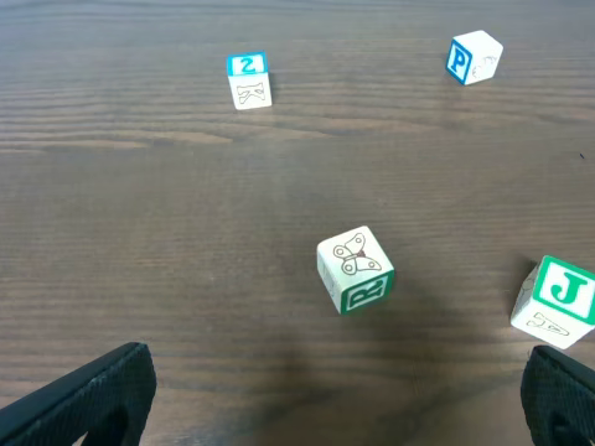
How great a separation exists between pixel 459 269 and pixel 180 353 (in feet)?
0.521

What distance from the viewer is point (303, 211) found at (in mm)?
259

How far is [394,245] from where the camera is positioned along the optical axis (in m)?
0.239

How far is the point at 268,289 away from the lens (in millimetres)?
228

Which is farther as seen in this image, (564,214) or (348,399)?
(564,214)

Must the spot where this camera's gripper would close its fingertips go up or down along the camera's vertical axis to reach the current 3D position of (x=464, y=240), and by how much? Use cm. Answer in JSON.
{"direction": "up", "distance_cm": 2.3}

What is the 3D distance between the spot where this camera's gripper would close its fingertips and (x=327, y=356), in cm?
11.3

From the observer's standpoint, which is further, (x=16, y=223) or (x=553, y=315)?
(x=16, y=223)

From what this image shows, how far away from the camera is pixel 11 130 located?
32.7 centimetres

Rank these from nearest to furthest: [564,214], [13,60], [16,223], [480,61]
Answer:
1. [564,214]
2. [16,223]
3. [480,61]
4. [13,60]

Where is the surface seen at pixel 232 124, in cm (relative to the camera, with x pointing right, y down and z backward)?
(-4.9, -7.6, -31.6)

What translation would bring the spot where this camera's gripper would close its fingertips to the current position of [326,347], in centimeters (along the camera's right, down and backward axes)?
(0.7, 3.0, -11.0)

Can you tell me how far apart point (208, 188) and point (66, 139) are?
12.7 cm

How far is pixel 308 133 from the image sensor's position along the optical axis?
0.305 metres

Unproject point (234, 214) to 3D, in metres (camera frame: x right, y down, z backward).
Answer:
(-0.039, -0.005, -0.262)

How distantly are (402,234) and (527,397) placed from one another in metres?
0.158

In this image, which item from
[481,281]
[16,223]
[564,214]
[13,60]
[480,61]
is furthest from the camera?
[13,60]

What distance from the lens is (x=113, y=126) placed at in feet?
1.060

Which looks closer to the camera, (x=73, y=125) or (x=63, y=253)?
(x=63, y=253)

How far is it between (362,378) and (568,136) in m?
0.241

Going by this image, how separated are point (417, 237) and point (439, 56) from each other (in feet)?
0.678

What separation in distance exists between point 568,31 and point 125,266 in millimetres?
445

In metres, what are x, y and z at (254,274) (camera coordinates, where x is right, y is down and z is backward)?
(-0.024, 0.030, -0.234)

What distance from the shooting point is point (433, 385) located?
0.189m

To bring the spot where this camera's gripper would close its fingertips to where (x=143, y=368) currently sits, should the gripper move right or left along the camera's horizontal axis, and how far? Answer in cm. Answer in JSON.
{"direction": "left", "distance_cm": 4.3}

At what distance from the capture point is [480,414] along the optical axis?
180 mm

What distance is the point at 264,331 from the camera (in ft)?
0.700
